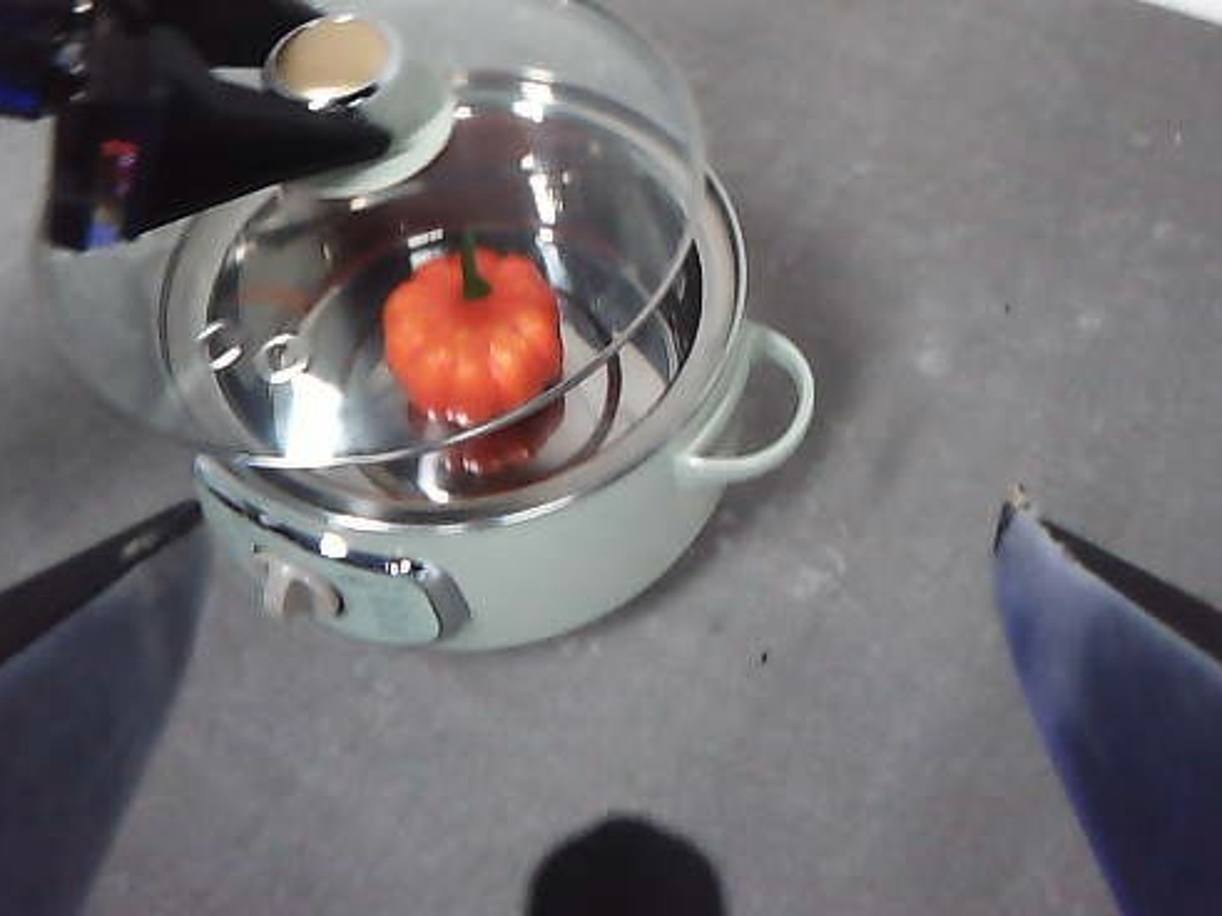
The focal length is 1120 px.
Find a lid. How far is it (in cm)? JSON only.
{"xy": [541, 175], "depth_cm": 52.9}
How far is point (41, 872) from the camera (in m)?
0.096
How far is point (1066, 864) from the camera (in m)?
0.445
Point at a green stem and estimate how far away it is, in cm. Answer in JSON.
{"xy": [474, 287], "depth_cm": 47.5}
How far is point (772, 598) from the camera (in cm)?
51.2
